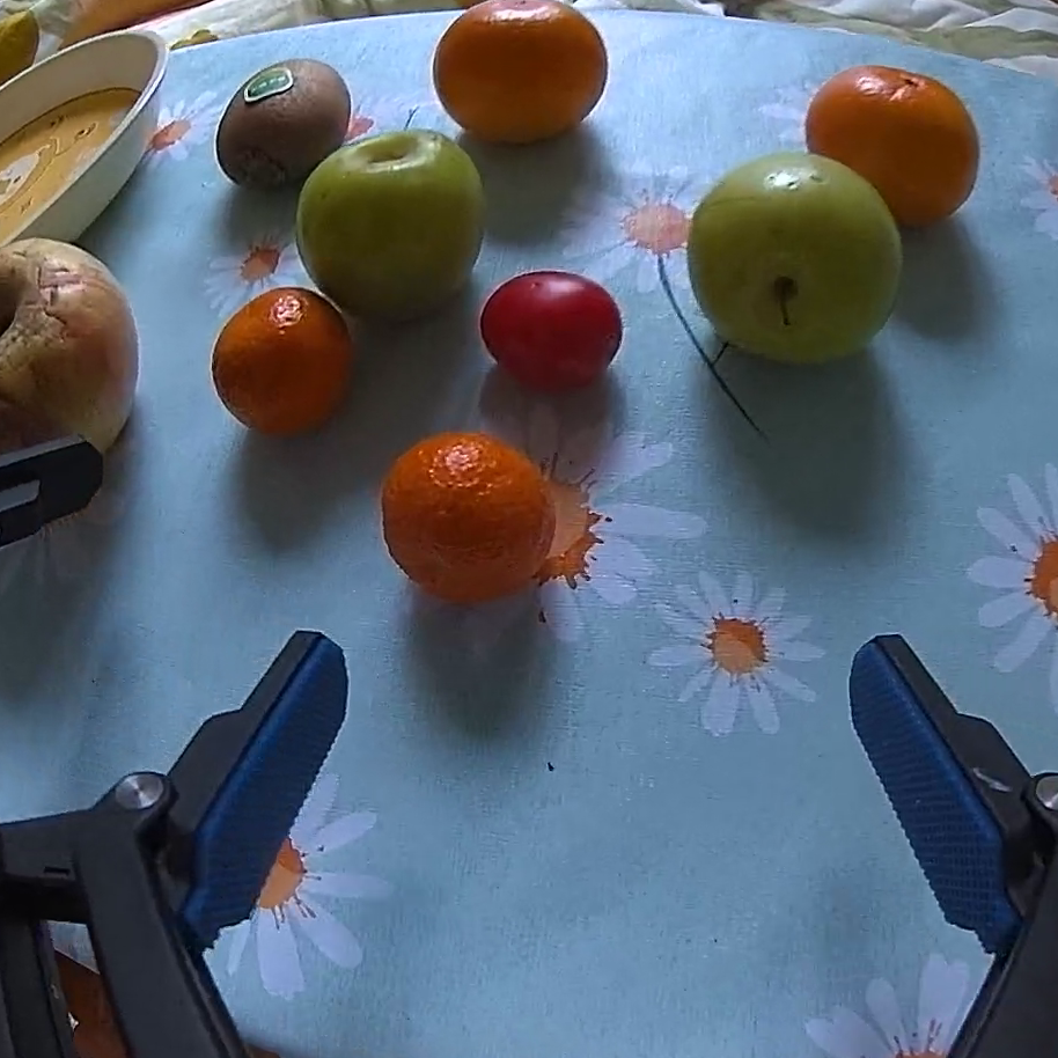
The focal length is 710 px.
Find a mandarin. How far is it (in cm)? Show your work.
Pixel: (467, 516)
Edge pixels: (381, 519), (556, 519)
Size in the image = 556 - 381 = 175 px
Actual size ≈ 3.5 cm
Depth = focal length · actual size / size in the image = 710 · 3.5 / 175 = 14.2 cm
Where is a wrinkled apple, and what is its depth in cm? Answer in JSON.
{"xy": [26, 353], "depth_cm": 13.1}
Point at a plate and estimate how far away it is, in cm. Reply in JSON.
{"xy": [117, 151], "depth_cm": 20.6}
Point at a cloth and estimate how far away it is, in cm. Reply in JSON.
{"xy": [708, 880], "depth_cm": 12.4}
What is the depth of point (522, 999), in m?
0.111
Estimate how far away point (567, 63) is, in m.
0.201
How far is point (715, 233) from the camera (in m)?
0.160
